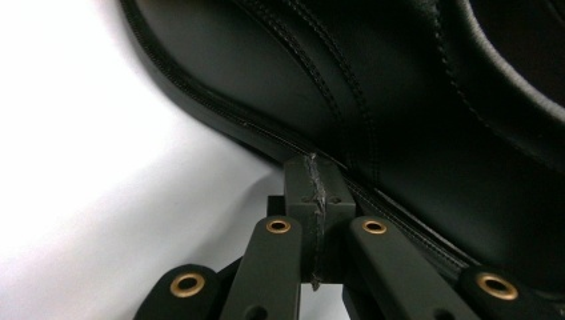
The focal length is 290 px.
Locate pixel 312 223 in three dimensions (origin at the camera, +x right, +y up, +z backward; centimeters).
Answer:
(0.8, -1.7, -8.0)

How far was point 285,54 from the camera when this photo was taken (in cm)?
10.2

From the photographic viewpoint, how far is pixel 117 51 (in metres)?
0.15

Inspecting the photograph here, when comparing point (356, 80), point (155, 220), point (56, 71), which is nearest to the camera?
point (356, 80)

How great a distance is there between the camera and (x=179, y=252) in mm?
112

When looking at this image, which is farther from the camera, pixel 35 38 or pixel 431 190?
pixel 35 38

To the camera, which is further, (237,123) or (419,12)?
(237,123)

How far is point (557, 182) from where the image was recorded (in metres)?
0.07

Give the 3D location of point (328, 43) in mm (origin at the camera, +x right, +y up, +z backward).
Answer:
(15, 38, -94)

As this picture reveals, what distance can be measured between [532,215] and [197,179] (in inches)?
4.88

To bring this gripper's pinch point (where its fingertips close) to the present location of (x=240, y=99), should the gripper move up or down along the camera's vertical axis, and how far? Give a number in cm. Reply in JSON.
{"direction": "up", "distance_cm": 3.0}

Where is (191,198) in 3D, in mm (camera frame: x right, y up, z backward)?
(-39, -16, -123)

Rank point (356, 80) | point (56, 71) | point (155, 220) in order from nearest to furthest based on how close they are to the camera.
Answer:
point (356, 80), point (155, 220), point (56, 71)

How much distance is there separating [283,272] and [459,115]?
7.0cm

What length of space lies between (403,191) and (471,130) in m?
0.03

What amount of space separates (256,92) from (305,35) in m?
0.03

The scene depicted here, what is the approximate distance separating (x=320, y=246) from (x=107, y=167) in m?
0.10

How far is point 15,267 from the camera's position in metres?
0.10

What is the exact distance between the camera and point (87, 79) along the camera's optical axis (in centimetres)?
13.9

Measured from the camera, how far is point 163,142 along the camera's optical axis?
0.13m

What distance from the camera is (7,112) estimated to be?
0.405 feet

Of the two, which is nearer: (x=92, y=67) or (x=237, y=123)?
(x=237, y=123)

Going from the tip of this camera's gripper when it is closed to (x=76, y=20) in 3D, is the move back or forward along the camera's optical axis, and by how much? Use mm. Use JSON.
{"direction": "forward", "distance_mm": 41}

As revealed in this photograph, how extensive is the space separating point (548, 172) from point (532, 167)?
0.049ft

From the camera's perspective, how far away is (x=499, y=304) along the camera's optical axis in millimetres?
53

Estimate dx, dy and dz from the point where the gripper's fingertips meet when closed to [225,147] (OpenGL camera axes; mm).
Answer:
(-34, 13, -12)

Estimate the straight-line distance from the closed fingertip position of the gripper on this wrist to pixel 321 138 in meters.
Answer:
0.02
